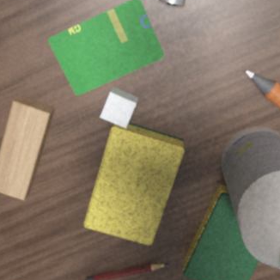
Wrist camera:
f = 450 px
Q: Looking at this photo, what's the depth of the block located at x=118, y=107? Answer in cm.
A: The depth is 37.9 cm.
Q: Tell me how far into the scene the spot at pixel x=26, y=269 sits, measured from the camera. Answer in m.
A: Its depth is about 0.461 m.
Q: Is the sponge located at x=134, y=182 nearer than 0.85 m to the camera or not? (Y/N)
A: Y.
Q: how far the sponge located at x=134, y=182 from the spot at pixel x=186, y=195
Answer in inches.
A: It comes to 2.4 in.
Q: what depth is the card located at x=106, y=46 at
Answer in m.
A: Close to 0.388 m.
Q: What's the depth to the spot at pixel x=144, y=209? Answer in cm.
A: I'd estimate 40.1 cm.
